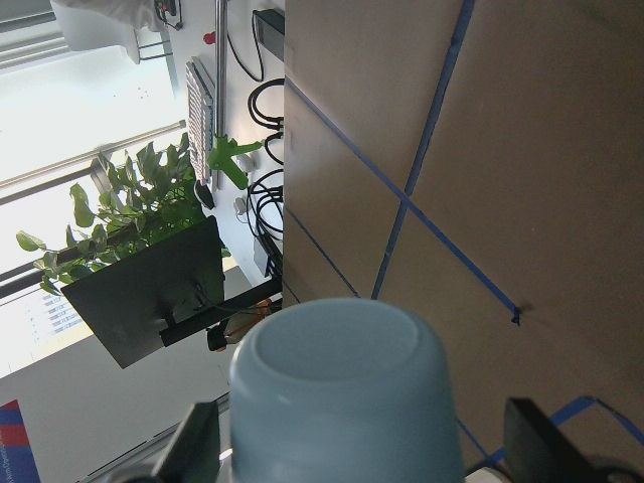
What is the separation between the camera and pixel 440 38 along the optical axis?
1.176 feet

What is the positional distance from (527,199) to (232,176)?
71.4cm

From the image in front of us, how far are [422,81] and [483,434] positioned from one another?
0.412m

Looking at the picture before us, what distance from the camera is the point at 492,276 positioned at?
1.386 ft

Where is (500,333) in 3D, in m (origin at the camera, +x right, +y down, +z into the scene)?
(0.169, 0.088, 0.448)

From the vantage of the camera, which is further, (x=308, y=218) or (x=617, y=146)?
(x=308, y=218)

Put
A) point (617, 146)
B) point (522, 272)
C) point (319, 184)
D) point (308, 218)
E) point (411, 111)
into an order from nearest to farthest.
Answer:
1. point (617, 146)
2. point (522, 272)
3. point (411, 111)
4. point (319, 184)
5. point (308, 218)

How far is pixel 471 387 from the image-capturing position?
534 mm

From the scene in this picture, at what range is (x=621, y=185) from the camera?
28.7 cm

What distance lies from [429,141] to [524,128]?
0.102 metres

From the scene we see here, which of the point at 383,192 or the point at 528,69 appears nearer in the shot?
the point at 528,69

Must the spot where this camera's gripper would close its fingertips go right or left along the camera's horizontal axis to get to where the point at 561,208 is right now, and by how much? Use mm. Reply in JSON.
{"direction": "right", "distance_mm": 156}

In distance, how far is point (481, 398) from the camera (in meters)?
0.525

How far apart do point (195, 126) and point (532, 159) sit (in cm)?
103.2

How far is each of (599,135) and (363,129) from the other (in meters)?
0.249

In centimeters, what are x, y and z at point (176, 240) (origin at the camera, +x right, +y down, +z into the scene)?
(-30.2, -0.1, 95.7)

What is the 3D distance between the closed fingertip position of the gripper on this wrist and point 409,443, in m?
0.053

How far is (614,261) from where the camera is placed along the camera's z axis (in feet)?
1.027

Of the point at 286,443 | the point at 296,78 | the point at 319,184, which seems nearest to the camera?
the point at 286,443

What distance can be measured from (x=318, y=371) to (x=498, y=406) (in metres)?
0.455

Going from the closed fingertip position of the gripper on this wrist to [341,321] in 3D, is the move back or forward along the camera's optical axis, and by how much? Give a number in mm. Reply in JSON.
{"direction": "back", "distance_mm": 30}

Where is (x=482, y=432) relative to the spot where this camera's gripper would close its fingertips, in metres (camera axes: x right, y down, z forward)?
(0.176, 0.169, 0.394)

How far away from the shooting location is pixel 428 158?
428 millimetres

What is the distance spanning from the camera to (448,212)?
437mm

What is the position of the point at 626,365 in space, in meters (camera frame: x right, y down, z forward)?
(0.221, 0.091, 0.341)

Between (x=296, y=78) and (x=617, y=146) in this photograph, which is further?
(x=296, y=78)

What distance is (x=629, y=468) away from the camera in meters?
0.380
